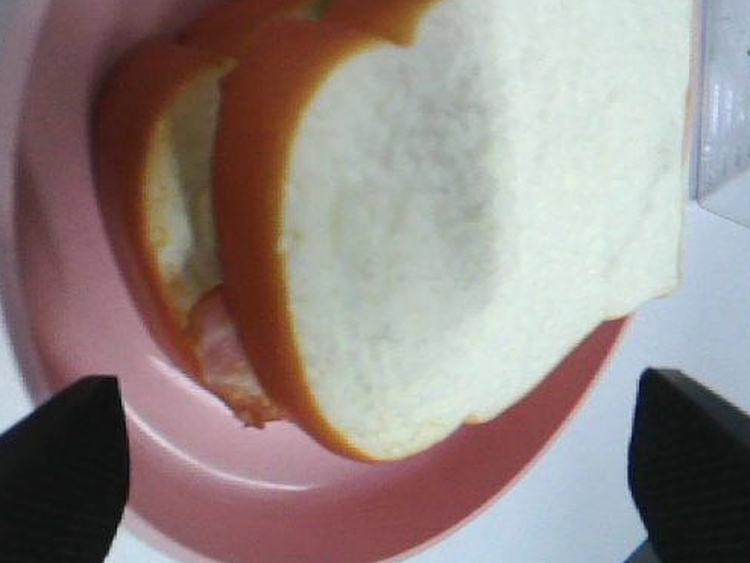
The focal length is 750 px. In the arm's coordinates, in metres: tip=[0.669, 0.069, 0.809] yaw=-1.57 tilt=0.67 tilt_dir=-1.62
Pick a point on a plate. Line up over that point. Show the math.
Plate: at (251, 504)
Going straight down, the gripper lands at: (308, 369)
Error right in the picture ≈ 0.008 m (as if seen from straight overhead; perspective puts the point's pixel left of the landing spot)
Error up in the picture ≈ -0.063 m
Picture right, in the arm's axes = (cos(yaw), sin(yaw)) = (cos(-1.57), sin(-1.57)) = (0.001, -1.000)
Picture up, in the arm's axes = (-sin(yaw), cos(yaw)) = (1.000, 0.001)
Move = error right · picture right + error up · picture up = 0.008 · (0.001, -1.000) + (-0.063) · (1.000, 0.001) = (-0.063, -0.008) m
Goal = tip + move = (0.669, 0.069) + (-0.063, -0.008) = (0.606, 0.061) m
Length of the move = √((-0.063)² + (-0.008)²) = 0.064 m
Already lined up (within 0.02 m)? 0.064 ≥ 0.02, so no
